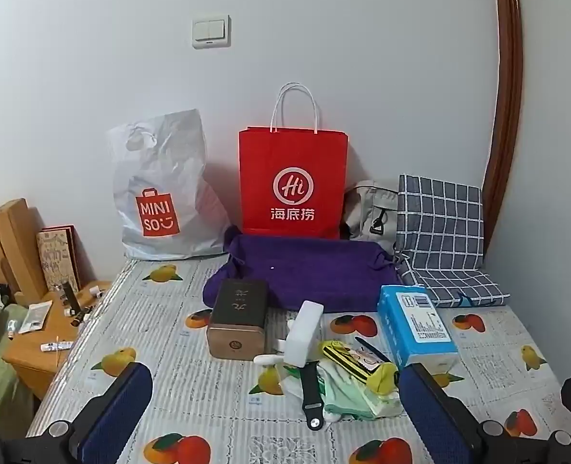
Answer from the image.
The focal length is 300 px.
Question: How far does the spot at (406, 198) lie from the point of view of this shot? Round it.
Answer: 60 cm

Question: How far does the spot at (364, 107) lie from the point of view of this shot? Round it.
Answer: 68 cm

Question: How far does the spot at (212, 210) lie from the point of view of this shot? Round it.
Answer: 61 cm

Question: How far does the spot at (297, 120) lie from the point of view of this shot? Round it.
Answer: 69 cm

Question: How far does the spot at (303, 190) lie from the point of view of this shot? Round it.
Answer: 64 cm

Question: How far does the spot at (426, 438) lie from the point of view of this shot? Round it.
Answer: 7 cm

